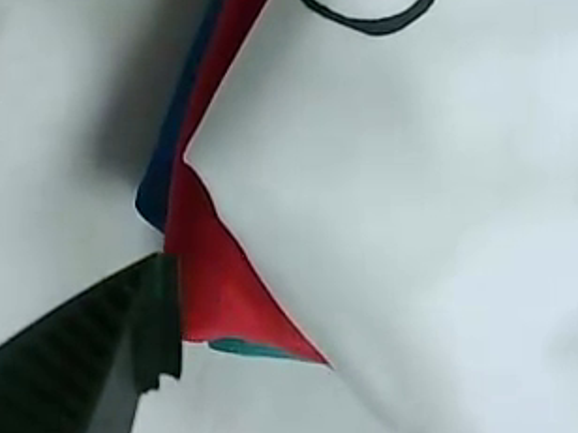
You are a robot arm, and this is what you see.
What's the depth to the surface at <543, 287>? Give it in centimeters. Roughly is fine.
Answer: about 16 centimeters
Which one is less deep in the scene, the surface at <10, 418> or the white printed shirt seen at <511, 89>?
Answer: the surface at <10, 418>
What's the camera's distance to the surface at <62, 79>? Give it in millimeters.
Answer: about 213 millimeters
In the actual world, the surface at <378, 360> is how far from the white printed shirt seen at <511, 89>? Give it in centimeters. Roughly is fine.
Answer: about 6 centimeters
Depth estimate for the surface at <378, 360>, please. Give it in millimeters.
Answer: about 168 millimeters
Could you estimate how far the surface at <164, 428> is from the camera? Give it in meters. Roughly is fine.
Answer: about 0.24 meters
